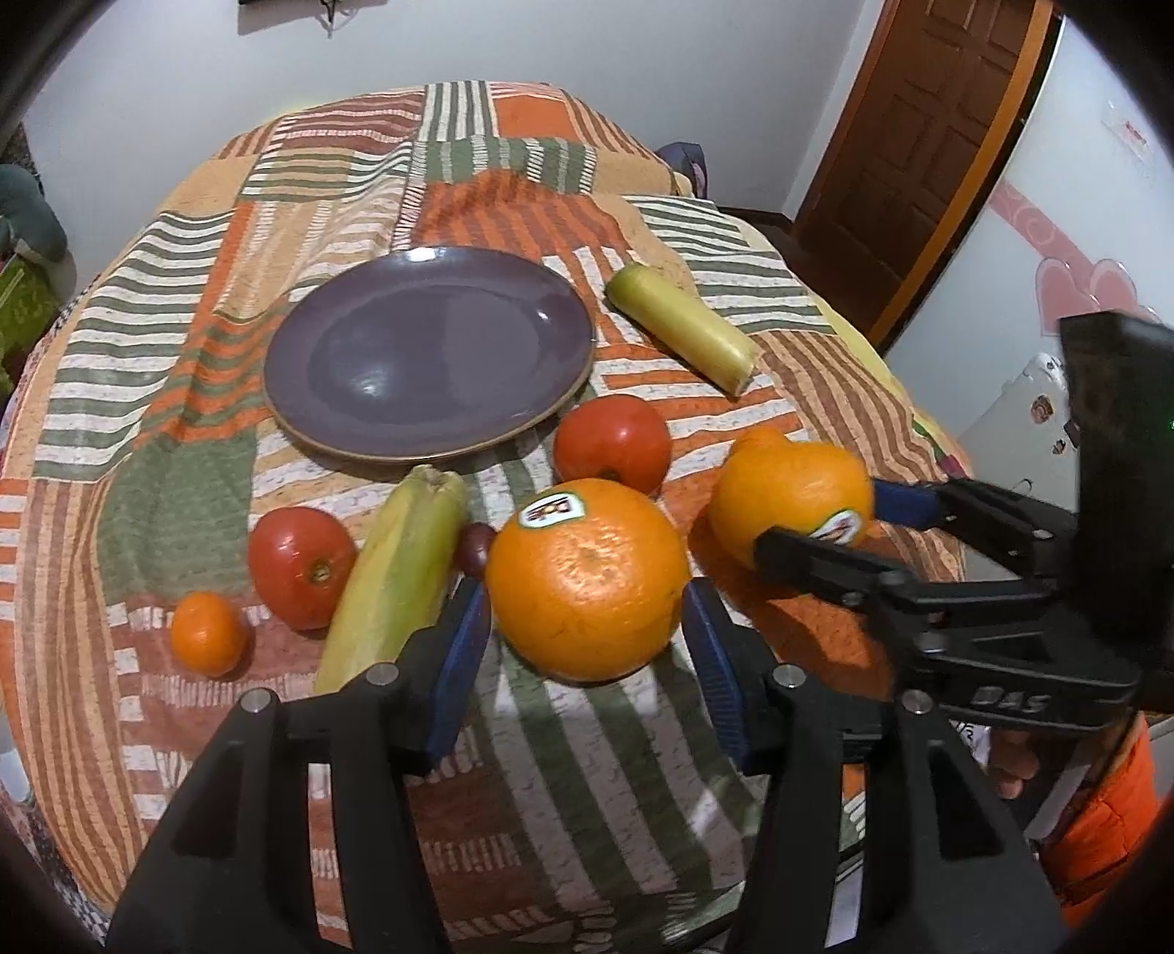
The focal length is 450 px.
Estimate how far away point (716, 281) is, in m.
0.329
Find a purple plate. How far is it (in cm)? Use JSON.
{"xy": [430, 352], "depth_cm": 23.5}
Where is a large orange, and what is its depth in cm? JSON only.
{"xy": [587, 577], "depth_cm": 12.5}
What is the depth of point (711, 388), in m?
0.258
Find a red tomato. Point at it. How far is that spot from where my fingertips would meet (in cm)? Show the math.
Where the fingertips would meet: at (588, 590), depth ≈ 13.1 cm
Red tomato: at (613, 444), depth ≈ 17.4 cm
Ahead = object depth - fingertip depth = 17.4 - 13.1 = 4.3 cm
Right of the fingertips ≈ 1.0 cm
Down from the fingertips ≈ -4.6 cm
Straight-line distance = sqrt(ahead^2 + right^2 + down^2) = sqrt(4.3^2 + 1.0^2 + (-4.6)^2) = 6.4 cm
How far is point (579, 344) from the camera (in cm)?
23.8
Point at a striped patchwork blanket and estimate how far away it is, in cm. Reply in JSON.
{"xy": [587, 756], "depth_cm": 12.2}
